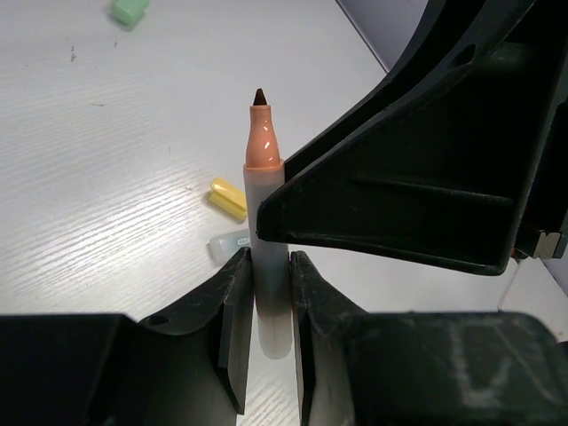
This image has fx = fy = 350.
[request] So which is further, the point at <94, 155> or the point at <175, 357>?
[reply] the point at <94, 155>
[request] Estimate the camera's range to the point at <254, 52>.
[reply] around 43.3 cm
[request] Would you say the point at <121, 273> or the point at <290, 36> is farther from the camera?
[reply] the point at <290, 36>
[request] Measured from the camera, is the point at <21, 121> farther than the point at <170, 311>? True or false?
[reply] true
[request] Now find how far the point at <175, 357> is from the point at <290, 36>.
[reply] around 52.0 cm
